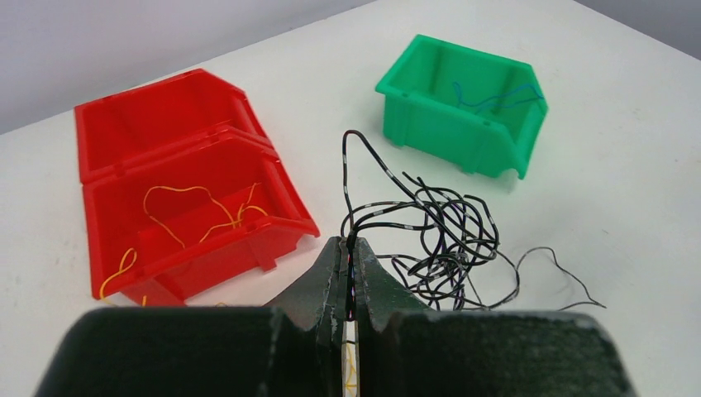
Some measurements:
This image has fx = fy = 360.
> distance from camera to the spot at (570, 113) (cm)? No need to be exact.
Approximately 47 centimeters
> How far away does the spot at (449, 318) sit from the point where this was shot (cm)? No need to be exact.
Approximately 3 centimeters
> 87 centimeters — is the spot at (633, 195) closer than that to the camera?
Yes
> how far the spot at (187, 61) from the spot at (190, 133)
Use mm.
Approximately 174 millimeters
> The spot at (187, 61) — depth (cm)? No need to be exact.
Approximately 56 centimeters
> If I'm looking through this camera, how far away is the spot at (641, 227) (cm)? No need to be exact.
Approximately 37 centimeters
